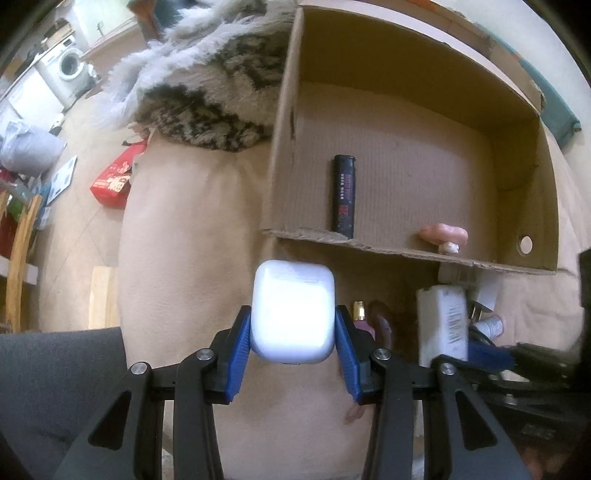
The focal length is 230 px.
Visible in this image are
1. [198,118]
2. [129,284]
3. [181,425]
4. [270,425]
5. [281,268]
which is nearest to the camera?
[181,425]

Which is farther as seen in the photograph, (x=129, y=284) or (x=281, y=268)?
(x=129, y=284)

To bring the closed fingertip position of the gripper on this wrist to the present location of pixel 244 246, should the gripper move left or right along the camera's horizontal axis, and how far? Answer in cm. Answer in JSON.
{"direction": "left", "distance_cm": 4.0}

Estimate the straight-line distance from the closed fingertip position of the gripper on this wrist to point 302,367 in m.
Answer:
0.064

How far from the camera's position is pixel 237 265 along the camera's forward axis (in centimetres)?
18.2

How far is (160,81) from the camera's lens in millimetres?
158

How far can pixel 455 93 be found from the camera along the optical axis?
0.149 metres

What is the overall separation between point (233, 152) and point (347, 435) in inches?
11.46

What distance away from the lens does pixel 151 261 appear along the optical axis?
18.2 centimetres

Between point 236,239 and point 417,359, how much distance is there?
0.189 m

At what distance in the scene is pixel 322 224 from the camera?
7.74 inches

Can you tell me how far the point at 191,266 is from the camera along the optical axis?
0.594 ft

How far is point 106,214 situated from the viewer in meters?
0.685

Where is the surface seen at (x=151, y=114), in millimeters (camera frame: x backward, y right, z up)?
(-198, -172, 165)

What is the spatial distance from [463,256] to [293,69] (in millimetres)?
234

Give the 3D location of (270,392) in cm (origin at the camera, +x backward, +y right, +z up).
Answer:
(-15.3, -1.8, -11.1)

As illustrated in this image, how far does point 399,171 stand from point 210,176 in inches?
7.41

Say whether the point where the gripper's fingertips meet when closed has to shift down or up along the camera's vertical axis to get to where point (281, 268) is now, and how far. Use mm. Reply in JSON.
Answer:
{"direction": "up", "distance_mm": 26}

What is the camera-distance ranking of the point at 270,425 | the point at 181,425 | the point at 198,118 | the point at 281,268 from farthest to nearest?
1. the point at 198,118
2. the point at 270,425
3. the point at 281,268
4. the point at 181,425

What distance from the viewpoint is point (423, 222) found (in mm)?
198

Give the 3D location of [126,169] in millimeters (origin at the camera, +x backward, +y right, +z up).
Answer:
(-648, -630, 307)

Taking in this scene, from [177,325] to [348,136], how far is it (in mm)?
233

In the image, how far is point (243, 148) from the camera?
0.717 ft

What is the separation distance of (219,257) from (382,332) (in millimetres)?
149

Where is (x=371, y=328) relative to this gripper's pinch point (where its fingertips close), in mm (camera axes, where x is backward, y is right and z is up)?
(-37, 63, -27)

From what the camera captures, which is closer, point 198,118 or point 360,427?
point 360,427
